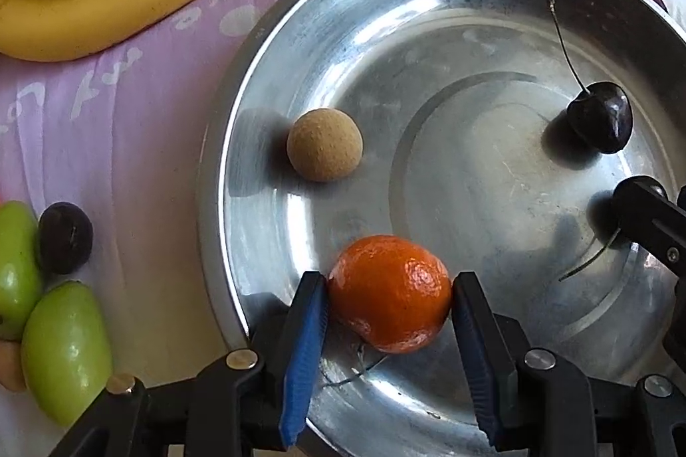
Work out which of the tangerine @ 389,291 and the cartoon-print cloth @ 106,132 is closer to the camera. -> The tangerine is nearer.
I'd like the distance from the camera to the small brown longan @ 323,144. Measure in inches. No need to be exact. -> It's 5 in away.
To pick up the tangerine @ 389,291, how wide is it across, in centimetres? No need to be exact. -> I'd put it at 4 cm.
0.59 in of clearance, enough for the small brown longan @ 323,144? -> no
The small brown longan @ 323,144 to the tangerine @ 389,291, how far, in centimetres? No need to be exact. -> My estimate is 5 cm.
